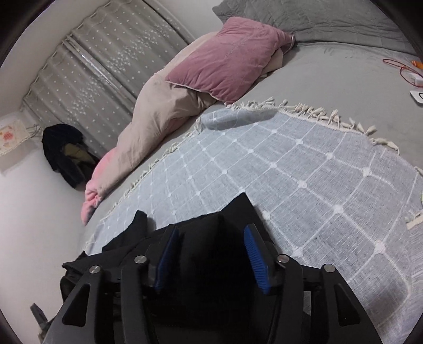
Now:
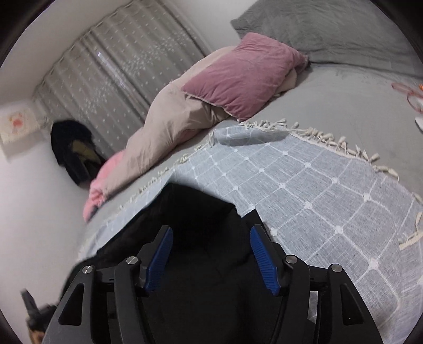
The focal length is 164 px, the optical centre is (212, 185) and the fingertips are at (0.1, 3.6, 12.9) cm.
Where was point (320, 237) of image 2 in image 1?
[317, 219]
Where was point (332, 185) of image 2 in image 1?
[327, 160]
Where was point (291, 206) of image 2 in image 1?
[284, 186]
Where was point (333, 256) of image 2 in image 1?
[334, 239]
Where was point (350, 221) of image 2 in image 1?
[350, 199]
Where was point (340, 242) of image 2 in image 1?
[341, 223]
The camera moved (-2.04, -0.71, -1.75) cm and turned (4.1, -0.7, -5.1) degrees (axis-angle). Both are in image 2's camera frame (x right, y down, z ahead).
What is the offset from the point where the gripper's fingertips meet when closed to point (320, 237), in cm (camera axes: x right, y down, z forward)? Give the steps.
Same point in image 1: (317, 219)
Lens distortion: too large to triangulate
Depth by eye ≈ 18.1 cm
Right of the camera ≈ 14.8 cm
Down from the camera ≈ 7.2 cm
From the fingertips = (right, down, depth) - fingertips = (14.8, 7.2, 18.1) - (0.1, 3.6, 12.9) = (14.7, 3.6, 5.2) cm
Is that point where the fingertips would close? no
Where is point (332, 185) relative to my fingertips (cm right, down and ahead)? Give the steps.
Same point in image 1: (327, 160)
Lens distortion: too large to triangulate
Depth by eye ≈ 22.3 cm
Right of the camera ≈ 20.4 cm
Down from the camera ≈ 0.0 cm
From the fingertips = (right, down, depth) - fingertips = (20.4, 0.0, 22.3) - (0.1, 3.6, 12.9) = (20.3, -3.6, 9.4) cm
Is that point where the fingertips would close? no
